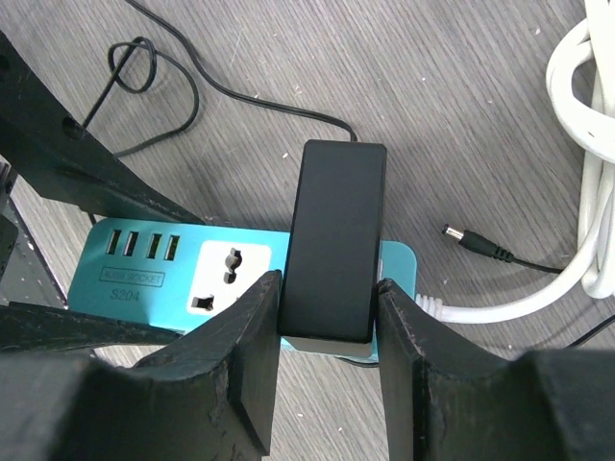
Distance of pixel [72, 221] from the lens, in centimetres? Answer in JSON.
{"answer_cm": 26.4}
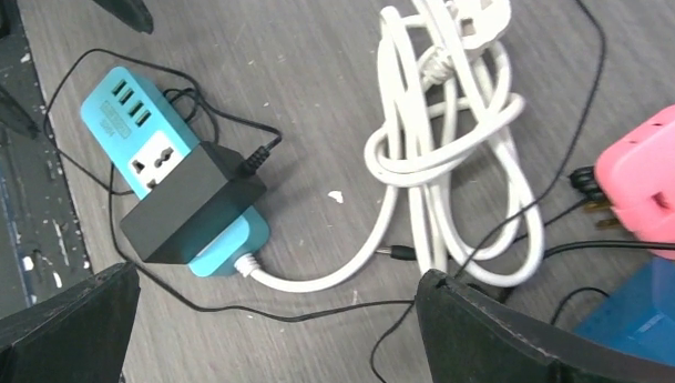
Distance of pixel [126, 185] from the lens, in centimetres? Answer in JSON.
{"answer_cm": 34.5}
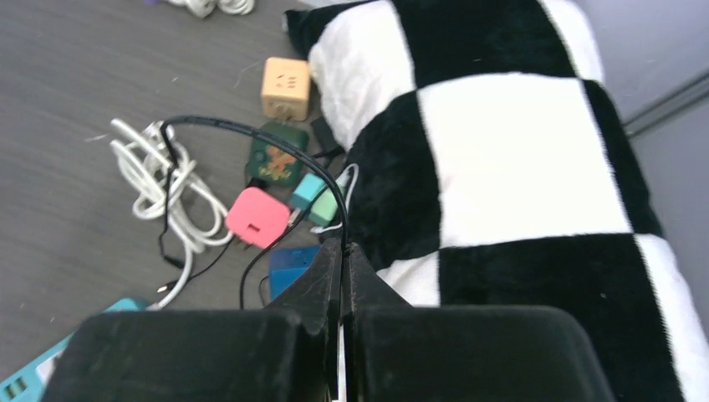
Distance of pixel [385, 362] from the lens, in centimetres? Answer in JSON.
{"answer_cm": 3.2}
